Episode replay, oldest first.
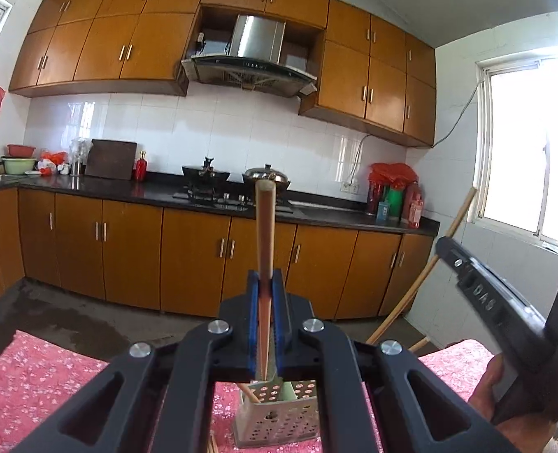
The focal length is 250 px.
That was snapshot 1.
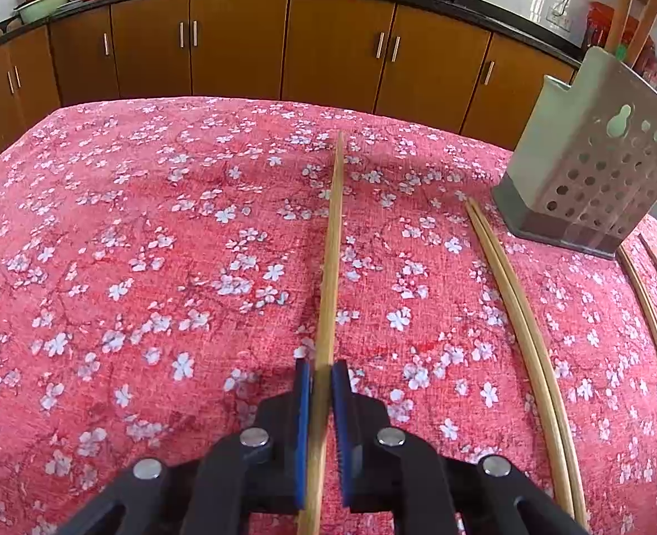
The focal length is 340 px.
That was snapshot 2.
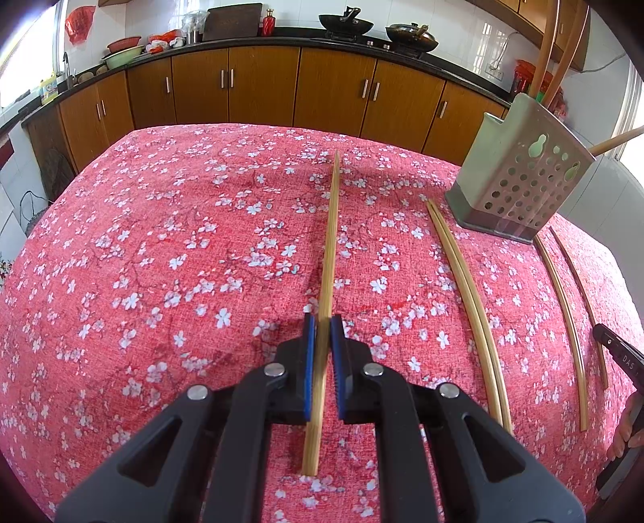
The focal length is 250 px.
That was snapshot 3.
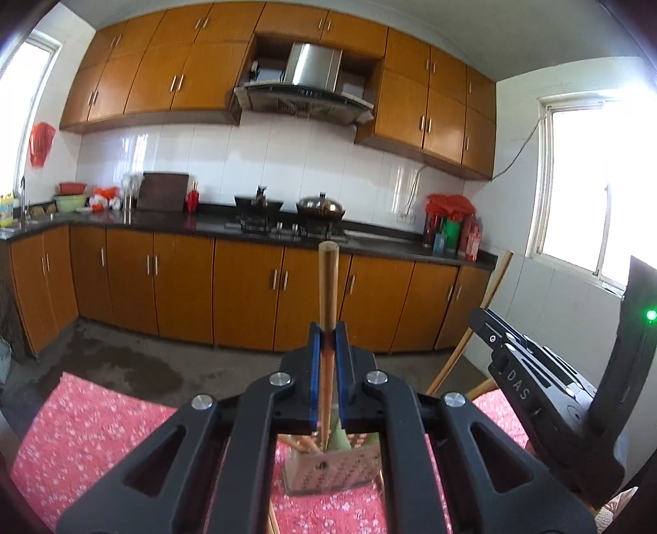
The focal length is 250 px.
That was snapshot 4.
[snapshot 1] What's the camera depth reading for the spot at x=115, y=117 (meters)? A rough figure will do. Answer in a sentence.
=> The camera sees the spot at x=115, y=117 at a depth of 1.5 m.
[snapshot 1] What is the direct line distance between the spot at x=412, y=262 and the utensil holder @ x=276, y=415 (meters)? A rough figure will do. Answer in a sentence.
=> Between the spot at x=412, y=262 and the utensil holder @ x=276, y=415, the distance is 1.7 m.
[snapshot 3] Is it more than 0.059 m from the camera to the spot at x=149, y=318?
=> yes
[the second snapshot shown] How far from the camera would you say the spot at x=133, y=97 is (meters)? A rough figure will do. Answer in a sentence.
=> By my estimate, the spot at x=133, y=97 is 1.2 m from the camera.
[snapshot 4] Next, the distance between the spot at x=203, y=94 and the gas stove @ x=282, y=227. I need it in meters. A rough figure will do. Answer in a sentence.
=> The direct distance between the spot at x=203, y=94 and the gas stove @ x=282, y=227 works out to 1.0 m.
